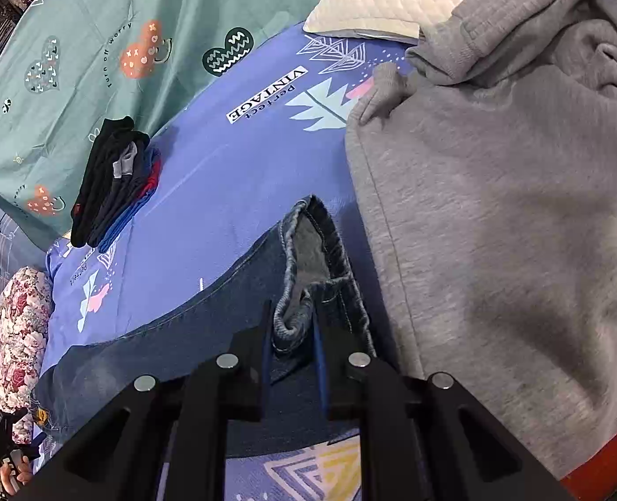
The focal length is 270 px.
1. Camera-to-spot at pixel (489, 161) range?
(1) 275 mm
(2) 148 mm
(2) 148 mm
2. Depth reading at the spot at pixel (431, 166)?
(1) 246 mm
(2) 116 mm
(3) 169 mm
(3) 169 mm
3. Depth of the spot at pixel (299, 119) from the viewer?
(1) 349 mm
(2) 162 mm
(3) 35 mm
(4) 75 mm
(1) 349 mm
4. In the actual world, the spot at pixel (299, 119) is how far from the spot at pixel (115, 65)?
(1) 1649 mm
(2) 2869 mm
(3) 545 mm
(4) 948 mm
(3) 545 mm
